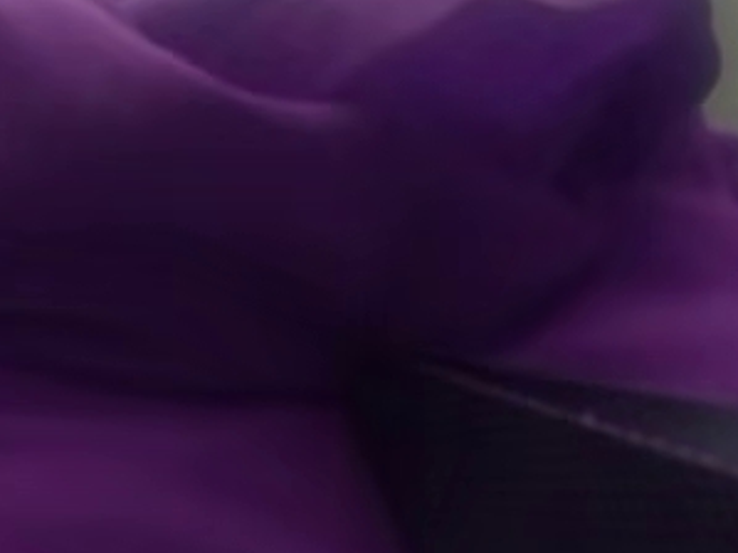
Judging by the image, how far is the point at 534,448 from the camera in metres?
0.078

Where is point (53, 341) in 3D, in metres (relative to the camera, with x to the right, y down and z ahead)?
(-0.034, 0.008, 0.087)

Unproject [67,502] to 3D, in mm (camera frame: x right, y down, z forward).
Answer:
(-29, 24, 81)

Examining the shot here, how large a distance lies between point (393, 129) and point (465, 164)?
0.012 m

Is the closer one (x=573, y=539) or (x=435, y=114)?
(x=573, y=539)

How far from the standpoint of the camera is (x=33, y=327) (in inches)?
3.40

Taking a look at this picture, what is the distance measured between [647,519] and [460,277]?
0.154 ft

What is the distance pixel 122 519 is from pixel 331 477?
0.089ft

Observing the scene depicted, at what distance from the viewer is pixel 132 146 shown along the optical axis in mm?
82

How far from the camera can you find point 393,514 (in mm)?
102

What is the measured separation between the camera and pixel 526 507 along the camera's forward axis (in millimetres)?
81

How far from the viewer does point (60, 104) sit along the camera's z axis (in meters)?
0.078

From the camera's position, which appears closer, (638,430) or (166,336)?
(638,430)

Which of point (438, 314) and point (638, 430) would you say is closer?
point (638, 430)

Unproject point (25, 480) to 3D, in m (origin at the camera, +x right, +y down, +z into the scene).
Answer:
(-0.034, 0.022, 0.081)

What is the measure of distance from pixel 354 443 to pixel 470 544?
0.021 m

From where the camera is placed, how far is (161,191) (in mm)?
85

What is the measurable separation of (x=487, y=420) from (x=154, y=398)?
0.120 feet

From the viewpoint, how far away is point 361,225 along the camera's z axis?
0.096m

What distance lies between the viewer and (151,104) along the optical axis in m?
0.081

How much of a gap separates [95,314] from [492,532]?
0.160 ft
